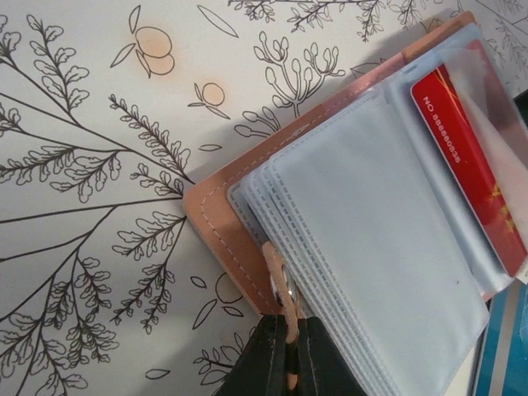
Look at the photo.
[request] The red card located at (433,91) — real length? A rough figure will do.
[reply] The actual length of the red card located at (433,91) is close to 0.08 m.
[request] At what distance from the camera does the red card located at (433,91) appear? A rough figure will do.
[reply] The distance between the camera and the red card located at (433,91) comes out to 0.13 m.
